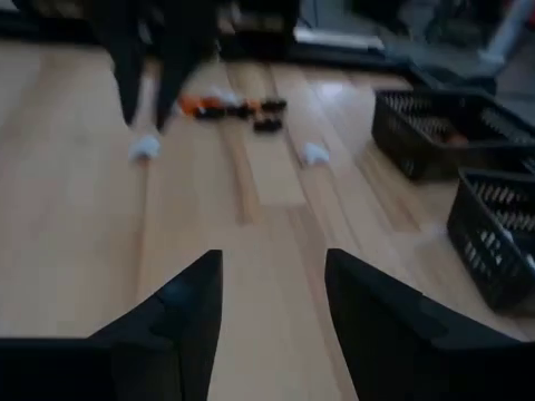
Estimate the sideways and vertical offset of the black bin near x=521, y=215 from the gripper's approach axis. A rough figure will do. Aligning the claw with the black bin near x=521, y=215 in the end effector's frame takes 24 centimeters right and 7 centimeters down.
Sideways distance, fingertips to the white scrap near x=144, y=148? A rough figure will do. With respect to the gripper tips, the lateral displacement of the white scrap near x=144, y=148 is 10 centimeters left.
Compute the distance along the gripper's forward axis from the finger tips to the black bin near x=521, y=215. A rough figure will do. The gripper's remaining advance to be level with the black bin near x=521, y=215 is 19 centimeters.
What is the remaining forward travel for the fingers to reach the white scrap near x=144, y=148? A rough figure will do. For the fingertips to be even with the white scrap near x=144, y=148, the arm must advance 23 centimeters.
